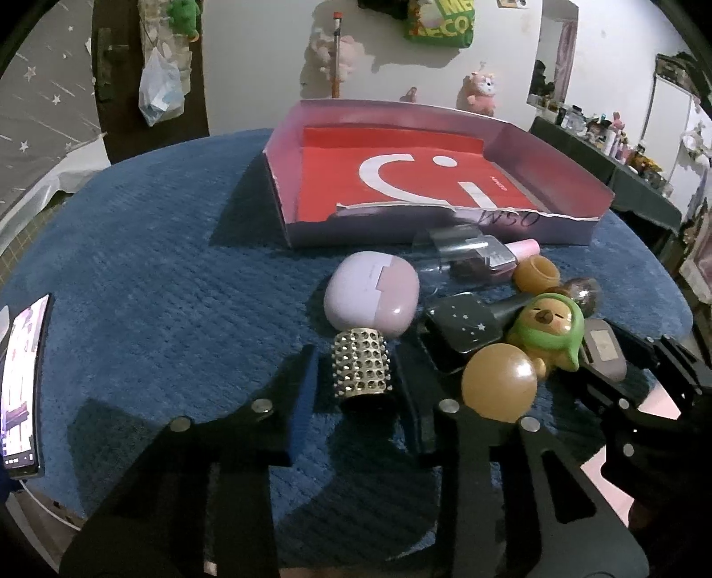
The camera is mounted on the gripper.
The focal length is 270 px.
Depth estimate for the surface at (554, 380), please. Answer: The distance from the camera to the surface at (554, 380) comes out to 118 millimetres.
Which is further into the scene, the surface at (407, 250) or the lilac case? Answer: Ranking the surface at (407, 250) and the lilac case by depth, the farther comes out as the surface at (407, 250).
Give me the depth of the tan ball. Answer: The camera sees the tan ball at a depth of 100 millimetres.
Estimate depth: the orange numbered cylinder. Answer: I'd need a view that shows the orange numbered cylinder, and this one doesn't.
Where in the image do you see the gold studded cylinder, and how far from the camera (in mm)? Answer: (363, 369), 106 millimetres
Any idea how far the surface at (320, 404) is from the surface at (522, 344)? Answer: The Euclidean distance from the surface at (320, 404) to the surface at (522, 344) measures 101 millimetres.
